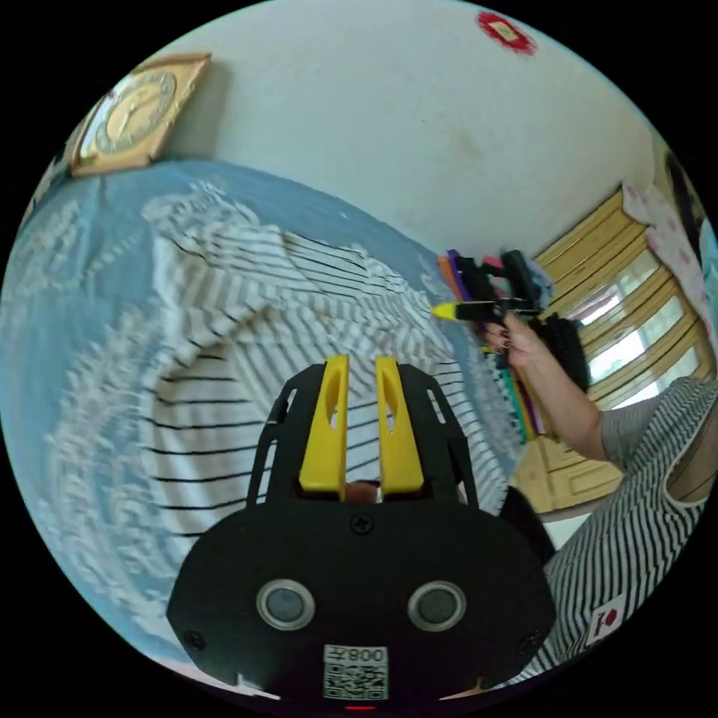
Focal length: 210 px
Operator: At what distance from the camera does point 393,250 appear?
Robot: 32.6 in
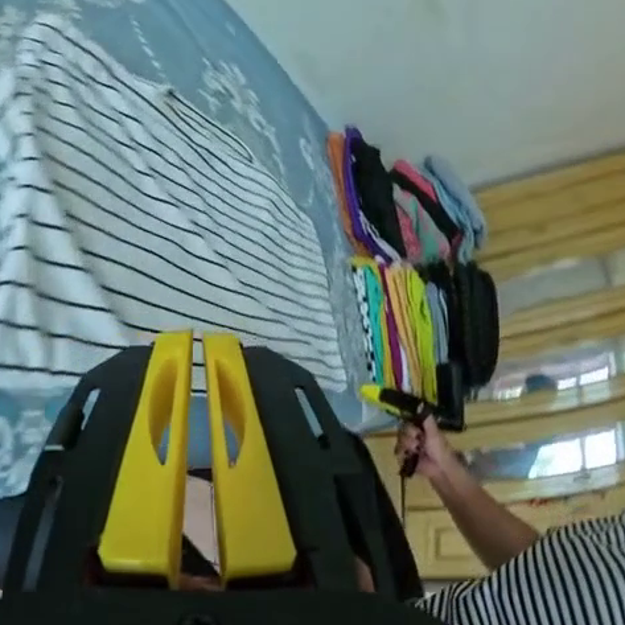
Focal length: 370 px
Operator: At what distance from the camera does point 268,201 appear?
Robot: 30.2 in
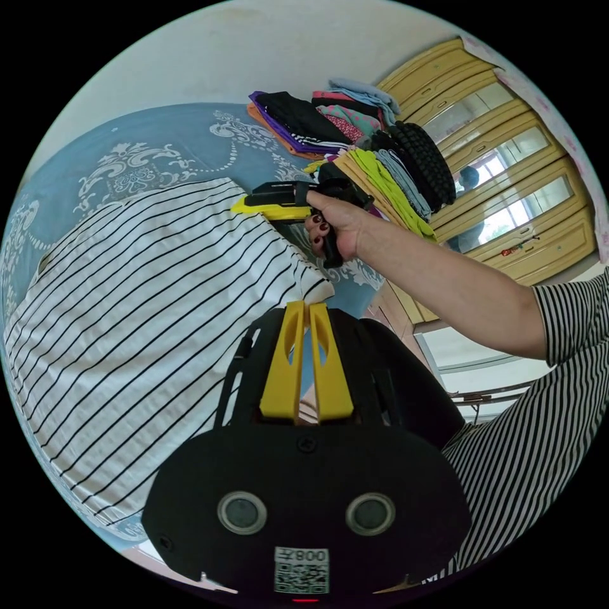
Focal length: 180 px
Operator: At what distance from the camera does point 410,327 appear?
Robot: 73.7 in
